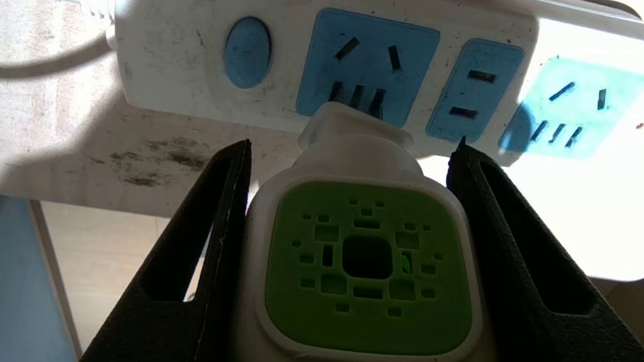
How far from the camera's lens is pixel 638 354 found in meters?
0.07

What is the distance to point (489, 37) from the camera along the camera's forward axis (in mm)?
142

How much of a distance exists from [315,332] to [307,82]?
0.288ft

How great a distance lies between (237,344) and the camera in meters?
0.08

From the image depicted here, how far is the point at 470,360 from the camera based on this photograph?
0.08 m

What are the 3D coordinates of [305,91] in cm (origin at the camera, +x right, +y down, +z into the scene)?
(-0.5, -2.8, 14.8)

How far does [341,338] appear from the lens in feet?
0.26

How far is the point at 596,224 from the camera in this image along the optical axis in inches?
8.64

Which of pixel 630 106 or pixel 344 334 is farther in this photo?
pixel 630 106

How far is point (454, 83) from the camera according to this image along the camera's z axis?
15.0cm

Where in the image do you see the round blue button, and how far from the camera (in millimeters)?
[247, 52], 138 millimeters

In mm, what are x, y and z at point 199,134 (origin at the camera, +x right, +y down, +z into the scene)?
(-46, -17, 179)

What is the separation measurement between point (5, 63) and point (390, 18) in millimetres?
129

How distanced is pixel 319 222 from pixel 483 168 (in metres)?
0.05

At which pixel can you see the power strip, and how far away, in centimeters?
(279,29), 13.7 centimeters

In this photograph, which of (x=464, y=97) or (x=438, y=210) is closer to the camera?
(x=438, y=210)

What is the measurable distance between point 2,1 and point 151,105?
5.7 centimetres

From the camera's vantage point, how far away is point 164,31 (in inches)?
5.36
